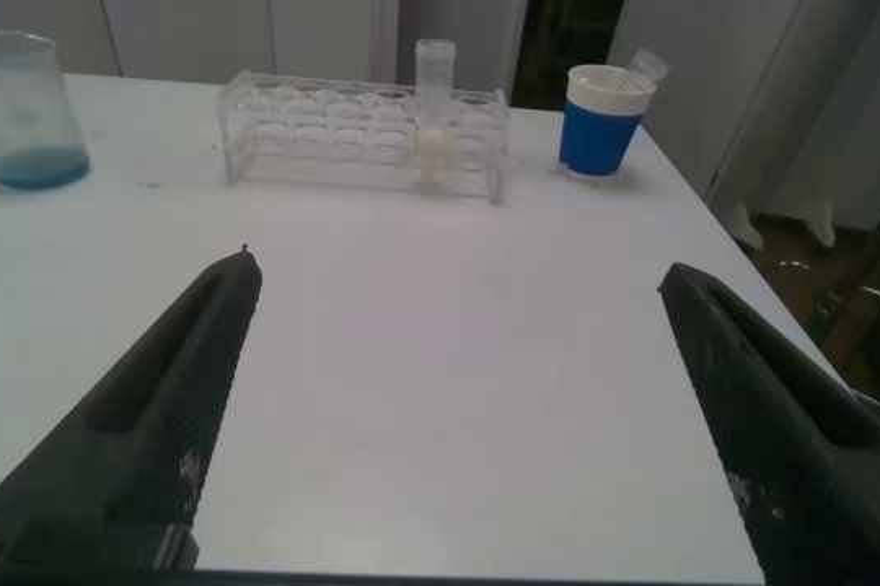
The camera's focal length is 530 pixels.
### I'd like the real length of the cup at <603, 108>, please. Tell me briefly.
About 9.9 centimetres.

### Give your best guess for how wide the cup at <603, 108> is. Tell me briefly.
I'd estimate 6.3 centimetres.

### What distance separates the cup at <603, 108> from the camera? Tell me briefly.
The cup at <603, 108> sits about 45.6 centimetres away.

